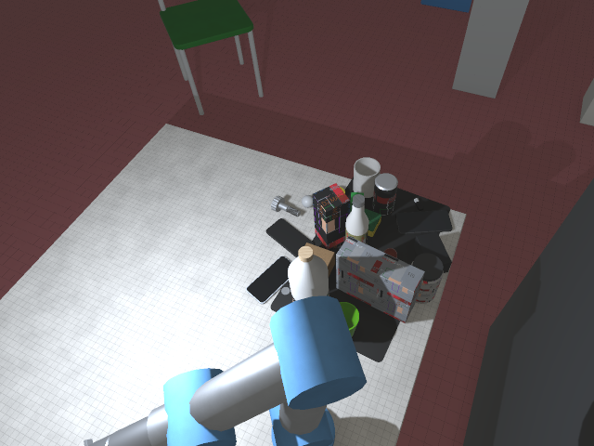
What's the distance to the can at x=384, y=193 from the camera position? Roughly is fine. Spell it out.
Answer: one hundred twenty-three centimetres
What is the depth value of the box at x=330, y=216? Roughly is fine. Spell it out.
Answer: one hundred thirteen centimetres
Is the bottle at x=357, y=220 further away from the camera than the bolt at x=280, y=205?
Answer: no
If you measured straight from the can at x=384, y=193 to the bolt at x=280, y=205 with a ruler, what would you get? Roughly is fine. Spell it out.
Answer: thirty-one centimetres
